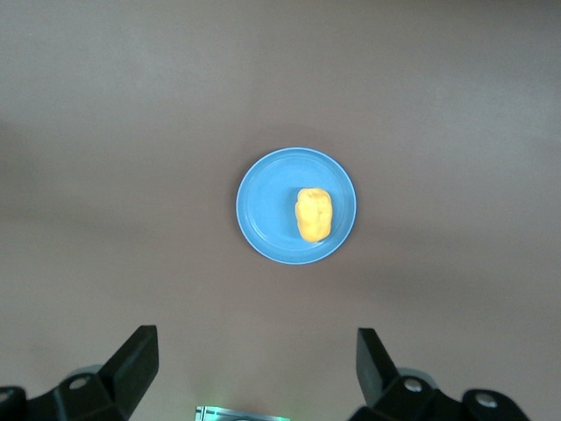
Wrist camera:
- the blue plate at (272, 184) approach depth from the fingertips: 16.3 inches
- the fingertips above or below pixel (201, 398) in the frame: above
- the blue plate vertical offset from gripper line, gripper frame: up 2.3 inches
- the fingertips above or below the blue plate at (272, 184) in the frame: below
